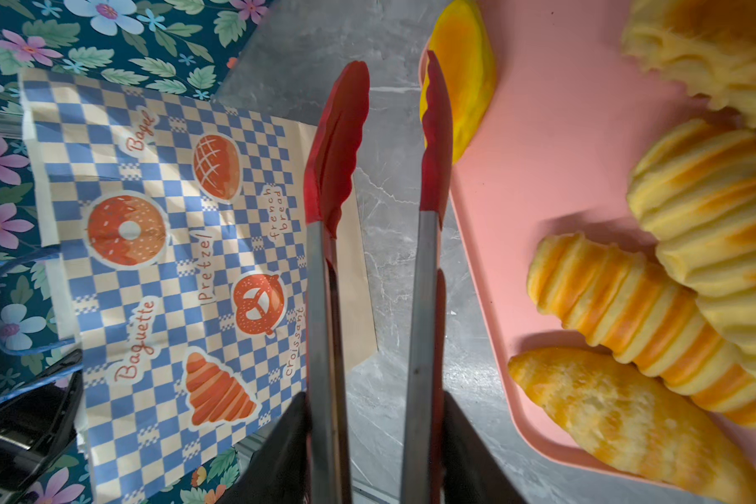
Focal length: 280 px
Considering only the image's vertical axis, to reach the doughnut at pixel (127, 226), which way does the yellow bread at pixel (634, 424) need to move? Up.
To get the pink tray at pixel (578, 114) over to the doughnut, would it have to go right or left in the image? Left.
With the gripper camera fixed, should the yellow bread be shifted right or left to centre it horizontally? Left.
which way does the doughnut move in the image to get to the pink tray at pixel (578, 114), up or down? Up.
